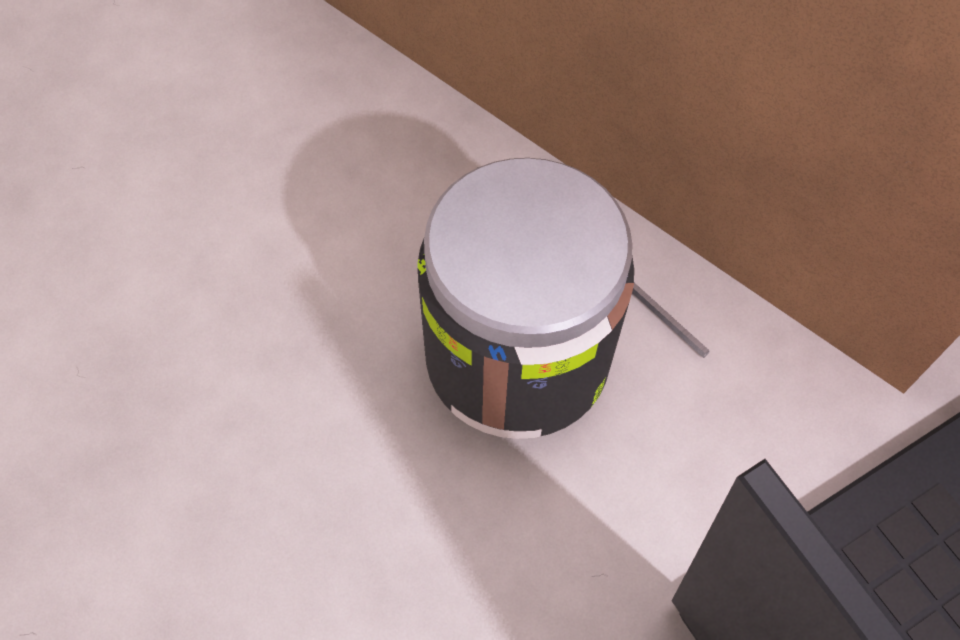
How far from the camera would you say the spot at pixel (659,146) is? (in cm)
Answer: 44.2
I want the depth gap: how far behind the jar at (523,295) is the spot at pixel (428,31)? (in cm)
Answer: 15.3
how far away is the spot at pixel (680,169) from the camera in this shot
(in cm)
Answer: 44.3
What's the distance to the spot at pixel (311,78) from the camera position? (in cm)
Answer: 53.1
